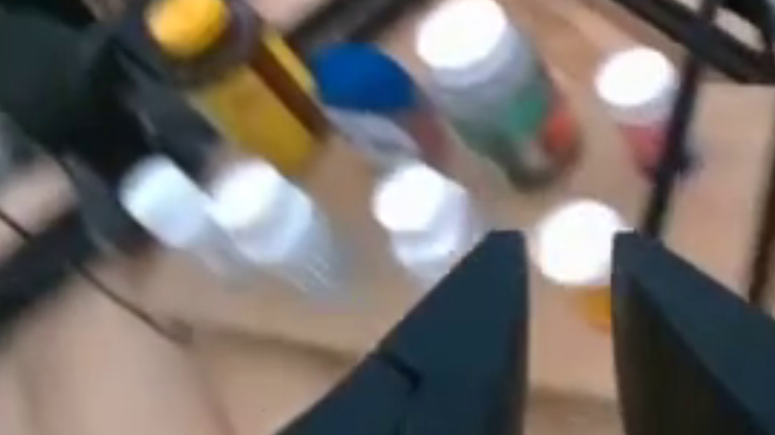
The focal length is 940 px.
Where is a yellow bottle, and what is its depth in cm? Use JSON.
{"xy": [237, 67], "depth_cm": 58.5}
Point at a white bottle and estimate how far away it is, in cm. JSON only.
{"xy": [427, 220], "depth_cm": 47.2}
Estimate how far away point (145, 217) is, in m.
0.56
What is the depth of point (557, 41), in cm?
69.8
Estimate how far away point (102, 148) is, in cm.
69.9
